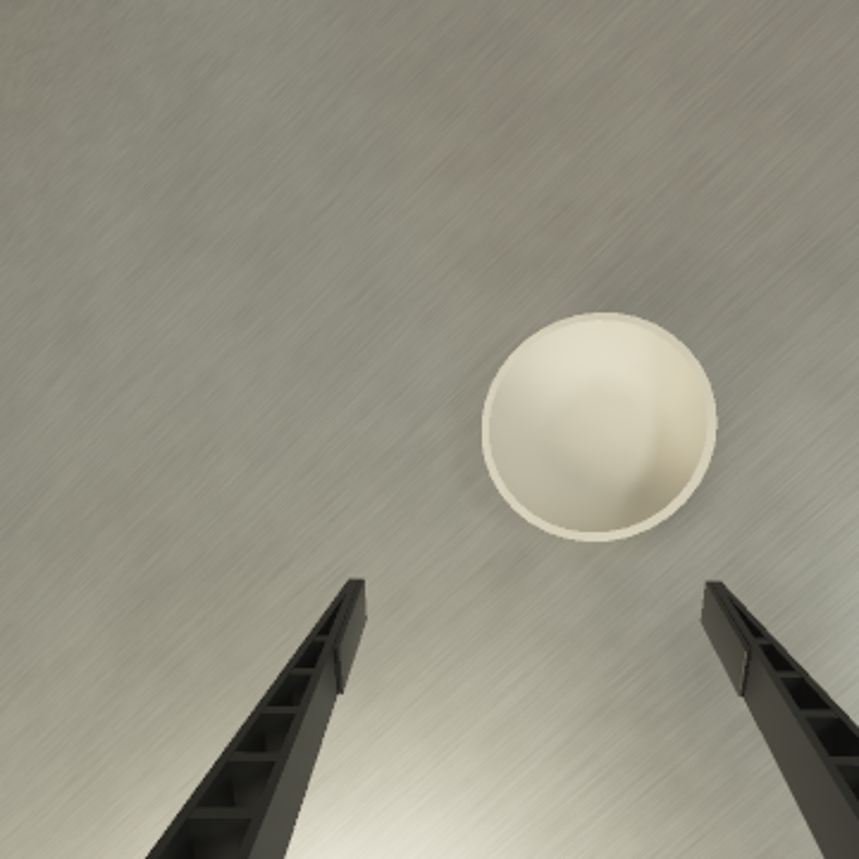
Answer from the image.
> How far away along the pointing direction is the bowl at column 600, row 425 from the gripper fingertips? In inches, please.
3.8
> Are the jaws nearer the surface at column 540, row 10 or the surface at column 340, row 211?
surface at column 340, row 211
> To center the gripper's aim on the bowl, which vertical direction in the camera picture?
up
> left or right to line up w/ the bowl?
right
